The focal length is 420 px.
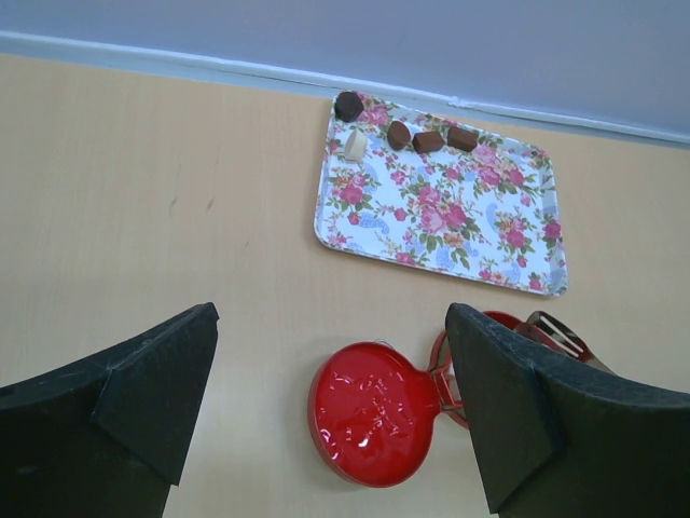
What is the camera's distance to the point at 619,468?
61mm

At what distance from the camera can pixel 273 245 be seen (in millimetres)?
405

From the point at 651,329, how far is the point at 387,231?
342 mm

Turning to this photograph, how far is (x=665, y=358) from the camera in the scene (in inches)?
19.08

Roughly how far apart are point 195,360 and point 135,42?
470 mm

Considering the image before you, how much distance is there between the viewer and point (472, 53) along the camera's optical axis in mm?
506

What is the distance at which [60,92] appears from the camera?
407 millimetres

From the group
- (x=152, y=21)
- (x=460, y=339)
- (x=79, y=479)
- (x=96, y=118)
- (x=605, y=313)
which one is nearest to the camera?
(x=79, y=479)

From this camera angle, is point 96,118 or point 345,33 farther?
point 345,33

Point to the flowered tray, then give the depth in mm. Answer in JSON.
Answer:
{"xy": [453, 221], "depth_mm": 475}

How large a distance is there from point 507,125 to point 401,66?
0.17 m

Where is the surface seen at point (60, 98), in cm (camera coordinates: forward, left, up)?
(40.4, 27.8, 16.1)

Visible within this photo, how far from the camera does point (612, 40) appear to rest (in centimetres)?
50.1

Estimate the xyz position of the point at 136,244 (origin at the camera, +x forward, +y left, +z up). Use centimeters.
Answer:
(36.9, 18.6, 1.8)

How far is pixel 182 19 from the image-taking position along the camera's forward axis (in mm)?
442

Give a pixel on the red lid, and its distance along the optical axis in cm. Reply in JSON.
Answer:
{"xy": [372, 412], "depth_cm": 34.2}

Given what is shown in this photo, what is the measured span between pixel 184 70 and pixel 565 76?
477 millimetres

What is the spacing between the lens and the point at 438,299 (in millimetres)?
433
